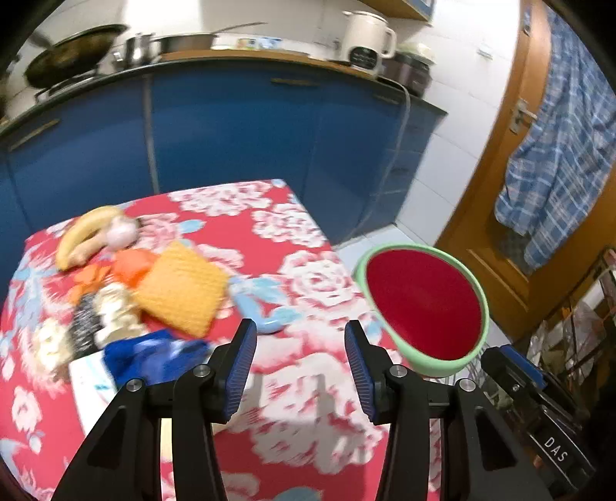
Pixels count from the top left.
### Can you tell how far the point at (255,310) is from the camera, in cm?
23.3 cm

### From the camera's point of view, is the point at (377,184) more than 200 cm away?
no

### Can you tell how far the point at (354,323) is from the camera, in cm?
11.7 cm

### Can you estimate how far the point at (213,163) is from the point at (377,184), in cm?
74.2 cm

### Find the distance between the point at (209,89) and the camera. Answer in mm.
391 mm

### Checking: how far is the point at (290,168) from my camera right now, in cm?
68.8 cm

